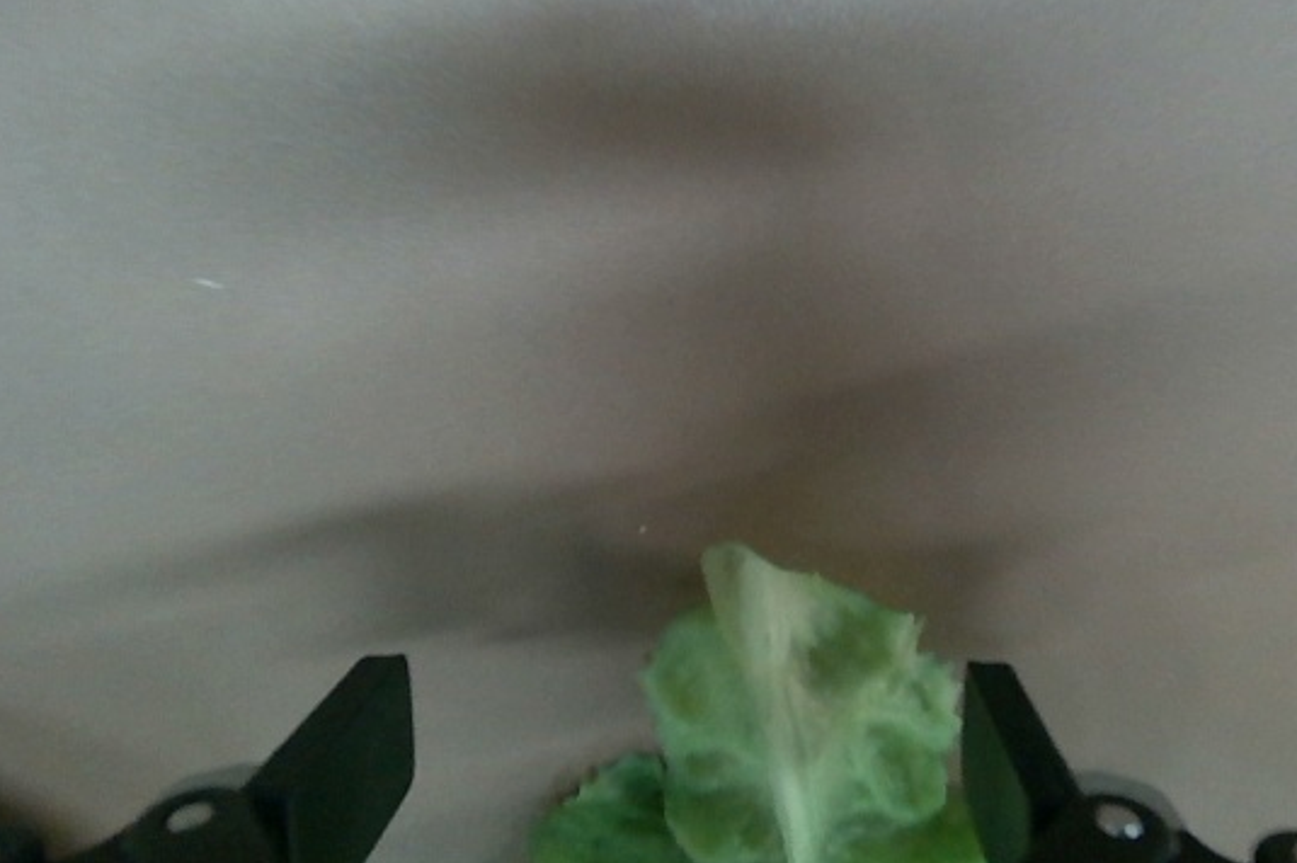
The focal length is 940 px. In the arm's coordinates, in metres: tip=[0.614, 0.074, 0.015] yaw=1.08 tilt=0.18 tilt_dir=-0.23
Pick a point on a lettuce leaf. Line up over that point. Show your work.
Lettuce leaf: at (793, 801)
Spot straight below the gripper: (698, 636)
Gap right in the image ≈ 0.018 m
Gap up in the image ≈ -0.029 m
Image right, in the arm's axes = (cos(yaw), sin(yaw)) = (cos(1.08), sin(1.08)) = (0.471, 0.882)
Image up, in the arm's axes = (-sin(yaw), cos(yaw)) = (-0.882, 0.471)
Move = gap right × image right + gap up × image up = 0.018 × (0.471, 0.882) + (-0.029) × (-0.882, 0.471) = (0.034, 0.002) m
Goal = tip + move = (0.614, 0.074) + (0.034, 0.002) = (0.648, 0.076) m
Length of the move = √(0.034² + 0.002²) = 0.034 m
Lined up to begin with (within 0.02 m)? 0.034 ≥ 0.02, so no
